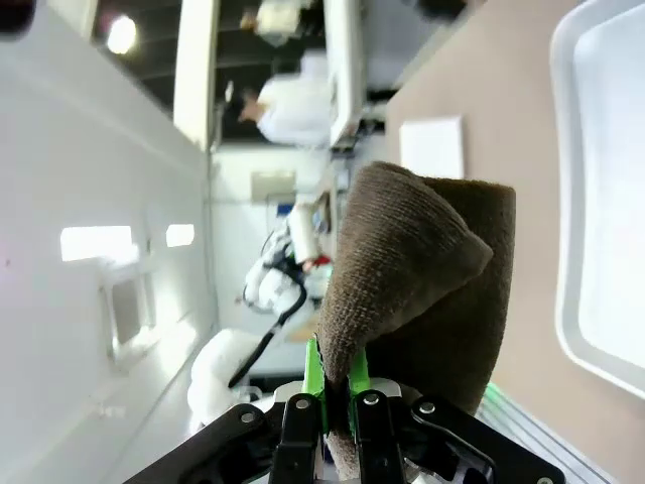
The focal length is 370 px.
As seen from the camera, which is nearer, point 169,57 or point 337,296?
point 337,296

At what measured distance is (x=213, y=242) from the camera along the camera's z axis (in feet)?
19.978

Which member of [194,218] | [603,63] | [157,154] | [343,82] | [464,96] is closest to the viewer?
[603,63]

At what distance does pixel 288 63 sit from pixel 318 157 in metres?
1.997

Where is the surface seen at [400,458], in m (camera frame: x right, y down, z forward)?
(0.019, 0.050, 0.077)

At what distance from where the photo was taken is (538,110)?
37.7cm

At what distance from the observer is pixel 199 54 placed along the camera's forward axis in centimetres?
573.9

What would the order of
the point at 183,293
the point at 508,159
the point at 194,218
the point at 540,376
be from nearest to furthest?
the point at 540,376, the point at 508,159, the point at 183,293, the point at 194,218

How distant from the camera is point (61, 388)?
1.705 meters

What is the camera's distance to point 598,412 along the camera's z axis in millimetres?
282

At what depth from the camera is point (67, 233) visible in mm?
2023

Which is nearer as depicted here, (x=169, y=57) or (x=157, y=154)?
(x=157, y=154)

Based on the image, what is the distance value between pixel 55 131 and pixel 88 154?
45.9 cm

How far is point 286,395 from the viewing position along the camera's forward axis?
107 mm

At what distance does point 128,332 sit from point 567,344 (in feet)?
10.487

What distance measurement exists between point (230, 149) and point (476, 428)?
21.590ft

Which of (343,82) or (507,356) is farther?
(343,82)

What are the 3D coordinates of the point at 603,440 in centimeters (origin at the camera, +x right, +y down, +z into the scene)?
(29.3, 20.0, 26.5)

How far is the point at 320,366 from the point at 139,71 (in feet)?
23.538

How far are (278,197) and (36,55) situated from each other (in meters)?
4.819

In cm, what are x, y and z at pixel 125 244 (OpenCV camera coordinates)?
(-174.2, -3.9, 293.9)

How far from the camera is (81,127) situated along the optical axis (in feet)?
7.193

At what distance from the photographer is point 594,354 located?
11.23 inches
